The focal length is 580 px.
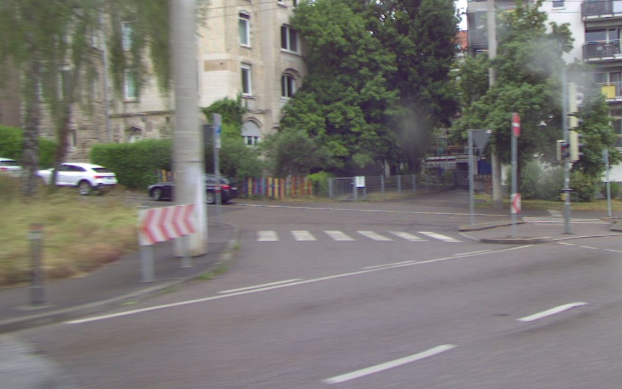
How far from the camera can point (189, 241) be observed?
11476 millimetres

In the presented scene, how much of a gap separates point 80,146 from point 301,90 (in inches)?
600

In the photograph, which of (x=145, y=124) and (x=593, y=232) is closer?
(x=593, y=232)

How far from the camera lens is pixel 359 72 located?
41.4 m

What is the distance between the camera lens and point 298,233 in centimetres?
1469

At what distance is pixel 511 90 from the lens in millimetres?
25726

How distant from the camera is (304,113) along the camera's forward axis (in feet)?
132

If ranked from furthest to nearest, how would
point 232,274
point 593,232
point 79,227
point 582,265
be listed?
1. point 593,232
2. point 79,227
3. point 582,265
4. point 232,274

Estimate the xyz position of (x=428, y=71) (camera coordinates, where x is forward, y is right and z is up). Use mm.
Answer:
(43859, 9100, 9122)

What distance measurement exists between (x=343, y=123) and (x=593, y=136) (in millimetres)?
17874

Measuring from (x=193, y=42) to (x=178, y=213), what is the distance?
3.55 m

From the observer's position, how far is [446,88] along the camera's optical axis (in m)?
43.3

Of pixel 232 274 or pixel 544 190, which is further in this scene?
pixel 544 190

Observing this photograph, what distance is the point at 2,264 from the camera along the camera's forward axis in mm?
8777

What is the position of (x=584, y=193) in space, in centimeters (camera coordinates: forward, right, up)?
(3581, 1765, 6)

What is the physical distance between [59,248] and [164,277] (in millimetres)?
2291

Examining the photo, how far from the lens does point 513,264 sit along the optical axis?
31.0 feet

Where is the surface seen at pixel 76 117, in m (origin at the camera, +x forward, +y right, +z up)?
(39.31, -15.05, 4.82)

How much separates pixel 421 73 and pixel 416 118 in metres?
7.20

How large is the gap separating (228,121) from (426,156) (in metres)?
33.4

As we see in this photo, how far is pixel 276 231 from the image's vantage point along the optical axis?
1517 centimetres

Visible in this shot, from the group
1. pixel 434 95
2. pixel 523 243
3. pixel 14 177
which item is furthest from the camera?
pixel 434 95
